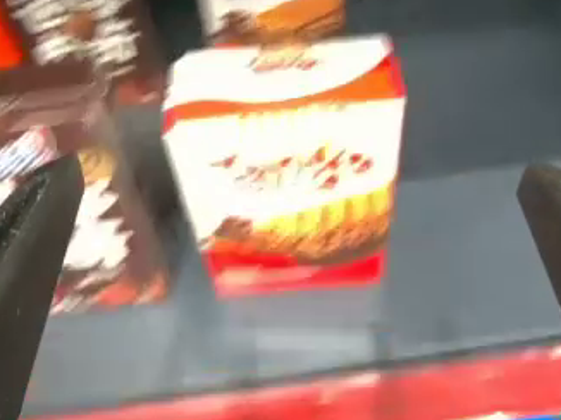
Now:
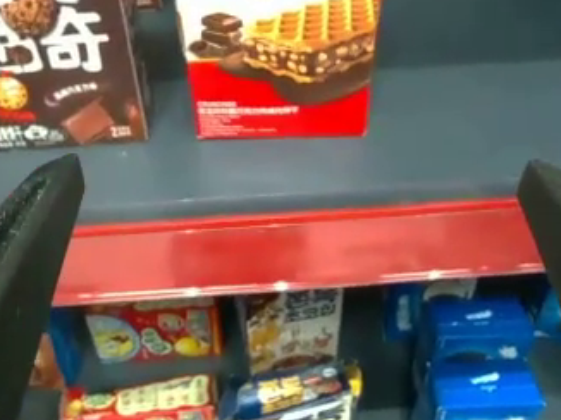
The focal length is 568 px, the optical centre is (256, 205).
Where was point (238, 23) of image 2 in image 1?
[251, 221]
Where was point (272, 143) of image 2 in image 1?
[292, 295]
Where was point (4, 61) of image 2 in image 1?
hidden
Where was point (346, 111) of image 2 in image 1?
[361, 268]
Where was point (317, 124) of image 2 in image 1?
[333, 279]
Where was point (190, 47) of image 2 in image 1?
[206, 240]
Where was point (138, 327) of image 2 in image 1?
hidden
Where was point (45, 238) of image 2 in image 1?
on the gripper
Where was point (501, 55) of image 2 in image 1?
[513, 152]
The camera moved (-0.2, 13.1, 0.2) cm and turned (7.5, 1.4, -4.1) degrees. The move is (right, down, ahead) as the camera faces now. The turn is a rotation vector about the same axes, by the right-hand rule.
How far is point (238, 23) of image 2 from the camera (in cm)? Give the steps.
In image 1: (251, 221)
Lens distortion: small
Corrected for the turn = (251, 221) rotated by (-7.5, -1.4, 4.1) degrees = (233, 295)
Parallax in y = 295 − 23 = 272 px
Pixels from centre = 295 − 205 = 90 px
Depth = (focal length × move down − pixels from centre × move ahead) / parallax = (568 × 13.1 − 90 × 0.2) / 272 = (7440.8 − 18) / 272 = 7422.8 / 272 = 27.3 cm
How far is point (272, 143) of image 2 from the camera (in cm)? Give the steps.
In image 1: (292, 295)
Lens distortion: small
Corrected for the turn = (292, 295) rotated by (-7.5, -1.4, 4.1) degrees = (270, 375)
Parallax in y = 375 − 143 = 232 px
Pixels from centre = 375 − 205 = 170 px
Depth = (focal length × move down − pixels from centre × move ahead) / parallax = (568 × 13.1 − 170 × 0.2) / 232 = (7440.8 − 34) / 232 = 7406.8 / 232 = 31.9 cm
